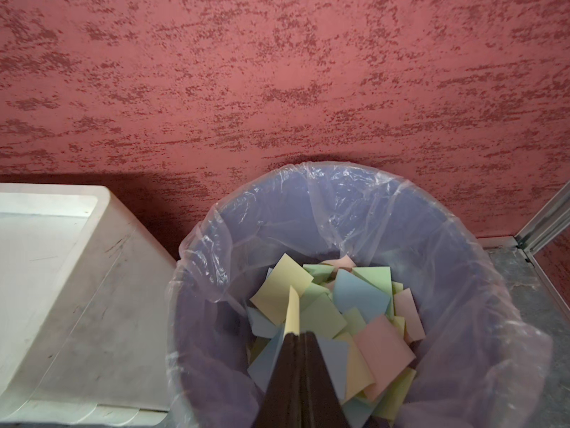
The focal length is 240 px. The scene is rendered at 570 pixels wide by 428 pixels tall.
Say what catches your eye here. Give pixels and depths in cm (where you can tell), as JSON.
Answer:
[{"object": "yellow sticky note", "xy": [292, 312], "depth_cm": 9.1}, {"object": "clear bag", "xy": [329, 174]}]

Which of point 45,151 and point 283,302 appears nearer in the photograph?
point 283,302

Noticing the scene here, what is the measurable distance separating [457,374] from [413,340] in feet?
0.350

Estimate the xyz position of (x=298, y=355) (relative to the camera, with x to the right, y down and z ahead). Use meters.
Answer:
(0.005, 0.045, 0.083)

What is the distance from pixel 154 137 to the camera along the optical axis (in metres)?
0.336

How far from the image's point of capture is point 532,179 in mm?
369

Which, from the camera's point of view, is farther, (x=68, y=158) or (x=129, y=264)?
(x=68, y=158)

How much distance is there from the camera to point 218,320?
0.234m

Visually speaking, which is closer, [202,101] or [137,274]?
[202,101]

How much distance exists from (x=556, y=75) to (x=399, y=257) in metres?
0.257

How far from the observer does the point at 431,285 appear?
9.11 inches

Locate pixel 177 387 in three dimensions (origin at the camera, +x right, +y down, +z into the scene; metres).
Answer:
(-0.067, 0.101, 0.155)

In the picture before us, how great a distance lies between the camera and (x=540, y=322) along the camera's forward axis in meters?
0.379

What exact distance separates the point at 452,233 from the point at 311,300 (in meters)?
0.174

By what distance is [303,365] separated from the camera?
8.1 centimetres

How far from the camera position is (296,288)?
31.3 centimetres

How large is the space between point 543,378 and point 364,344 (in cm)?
15.1

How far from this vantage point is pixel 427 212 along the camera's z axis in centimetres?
21.6
